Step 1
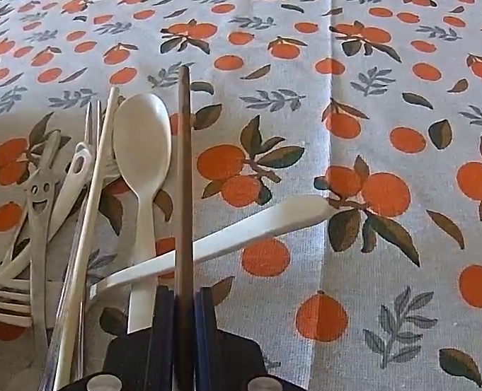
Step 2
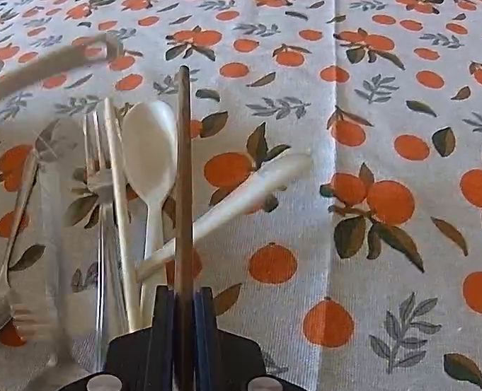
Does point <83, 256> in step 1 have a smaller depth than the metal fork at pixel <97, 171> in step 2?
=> yes
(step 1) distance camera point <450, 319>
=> 15.7 cm
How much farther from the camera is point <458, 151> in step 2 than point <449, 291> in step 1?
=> 6.1 cm
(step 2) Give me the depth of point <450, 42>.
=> 31.1 cm
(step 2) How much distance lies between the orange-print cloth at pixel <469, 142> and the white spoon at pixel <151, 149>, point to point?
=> 18.4 cm
